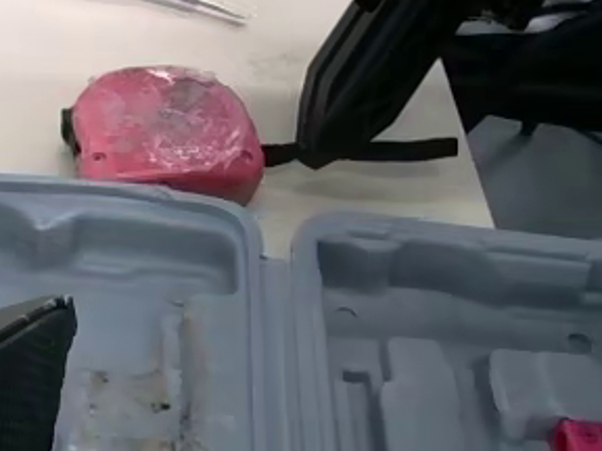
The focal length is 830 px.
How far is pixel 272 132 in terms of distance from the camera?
0.31 m

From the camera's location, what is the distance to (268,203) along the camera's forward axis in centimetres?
28.6

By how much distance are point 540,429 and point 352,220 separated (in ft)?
0.25

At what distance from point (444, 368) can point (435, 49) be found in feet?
0.35

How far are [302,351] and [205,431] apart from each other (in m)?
0.03

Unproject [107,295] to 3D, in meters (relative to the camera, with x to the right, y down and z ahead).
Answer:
(-0.055, 0.020, 0.230)

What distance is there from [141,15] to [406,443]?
0.22 metres

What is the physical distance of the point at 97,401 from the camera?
0.20 m

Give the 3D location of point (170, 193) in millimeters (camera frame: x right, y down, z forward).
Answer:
(-37, -9, 230)

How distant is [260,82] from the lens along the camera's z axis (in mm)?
328

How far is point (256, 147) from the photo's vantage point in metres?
0.27

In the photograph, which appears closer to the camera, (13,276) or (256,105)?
(13,276)

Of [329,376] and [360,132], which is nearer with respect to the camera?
[329,376]

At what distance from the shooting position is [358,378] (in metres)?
0.22

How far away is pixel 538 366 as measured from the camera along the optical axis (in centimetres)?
22.8

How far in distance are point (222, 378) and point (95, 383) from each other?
0.03 m

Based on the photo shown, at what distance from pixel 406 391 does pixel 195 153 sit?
99mm

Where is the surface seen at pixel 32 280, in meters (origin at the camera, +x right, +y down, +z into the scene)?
(-0.076, 0.016, 0.229)

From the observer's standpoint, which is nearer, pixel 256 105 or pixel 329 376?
pixel 329 376

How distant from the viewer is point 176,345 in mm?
216

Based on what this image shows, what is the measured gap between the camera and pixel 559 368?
22.8 centimetres
